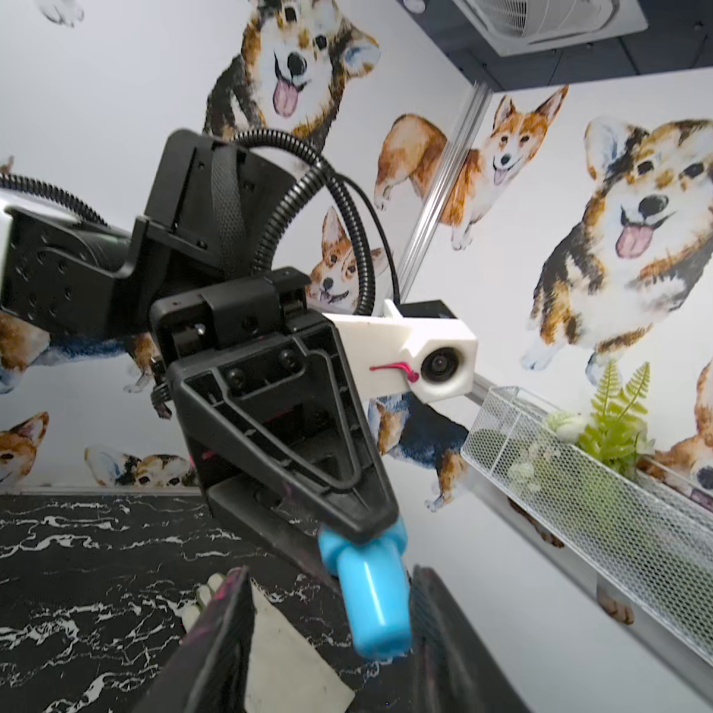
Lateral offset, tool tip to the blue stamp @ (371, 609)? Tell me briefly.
Approximately 0.9cm right.

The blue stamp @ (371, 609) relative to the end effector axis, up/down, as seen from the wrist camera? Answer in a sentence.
You need 1.0cm down.

